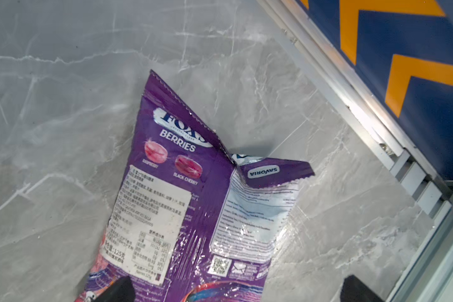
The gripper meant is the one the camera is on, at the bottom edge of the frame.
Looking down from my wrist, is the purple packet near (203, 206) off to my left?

Yes.

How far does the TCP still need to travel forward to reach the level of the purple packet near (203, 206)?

Around 0.044 meters.

